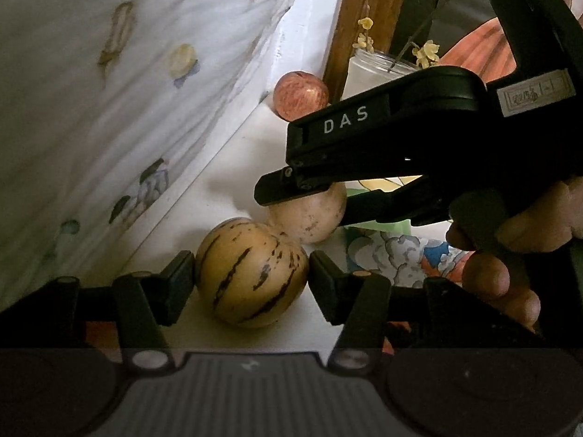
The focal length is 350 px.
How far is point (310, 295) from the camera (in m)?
0.181
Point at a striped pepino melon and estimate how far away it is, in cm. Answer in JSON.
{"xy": [251, 270], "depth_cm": 12.6}
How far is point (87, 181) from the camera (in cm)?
9.3
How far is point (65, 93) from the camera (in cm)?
6.5
